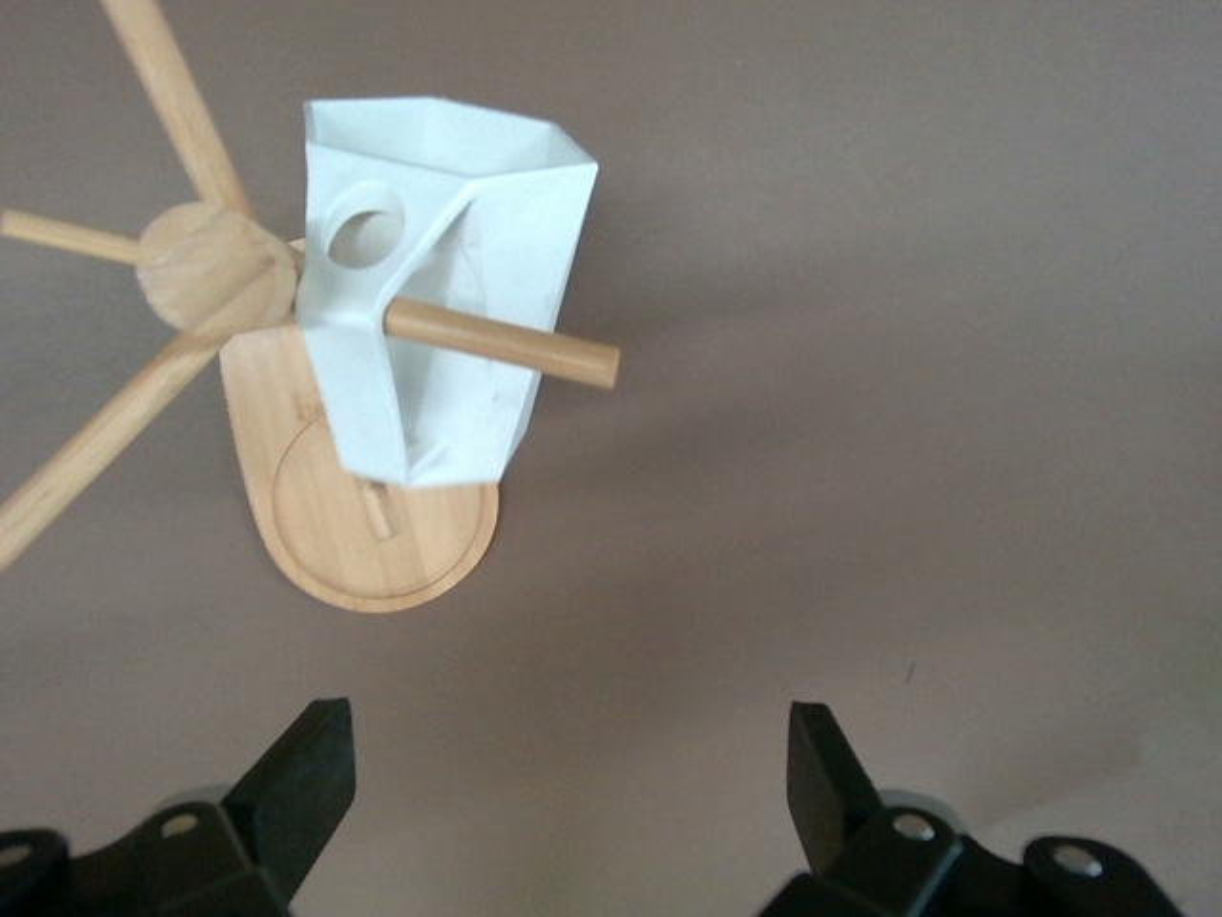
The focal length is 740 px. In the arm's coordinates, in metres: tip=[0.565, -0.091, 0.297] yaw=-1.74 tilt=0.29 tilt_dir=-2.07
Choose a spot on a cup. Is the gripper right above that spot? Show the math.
Cup: pixel (451, 289)
Spot straight below the gripper: (467, 489)
Offset right in the picture ~ -0.018 m
Offset up in the picture ~ 0.103 m
Picture right, in the arm's axes = (cos(yaw), sin(yaw)) = (cos(-1.74), sin(-1.74)) = (-0.168, -0.986)
Picture up, in the arm's axes = (-sin(yaw), cos(yaw)) = (0.986, -0.168)
Move = offset right * picture right + offset up * picture up = -0.018 * (-0.168, -0.986) + 0.103 * (0.986, -0.168) = (0.105, 0.000) m
Goal = tip + move = (0.565, -0.091) + (0.105, 0.000) = (0.670, -0.091) m
Length of the move = sqrt(0.105**2 + 0.000**2) = 0.105 m
Lined up (within 0.02 m)? 0.105 >= 0.02, so no
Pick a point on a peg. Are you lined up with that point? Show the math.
Peg: pixel (510, 341)
Spot straight below the gripper: (467, 489)
Offset right in the picture ~ -0.006 m, after correcting for the viewing angle (in raw pixels, the point is right of the landing spot)
Offset up in the picture ~ 0.089 m
Picture right, in the arm's axes = (cos(yaw), sin(yaw)) = (cos(-1.74), sin(-1.74)) = (-0.168, -0.986)
Picture up, in the arm's axes = (-sin(yaw), cos(yaw)) = (0.986, -0.168)
Move = offset right * picture right + offset up * picture up = -0.006 * (-0.168, -0.986) + 0.089 * (0.986, -0.168) = (0.089, -0.009) m
Goal = tip + move = (0.565, -0.091) + (0.089, -0.009) = (0.654, -0.100) m
Length of the move = sqrt(0.089**2 + (-0.009)**2) = 0.089 m
Lined up (within 0.02 m)? 0.089 >= 0.02, so no
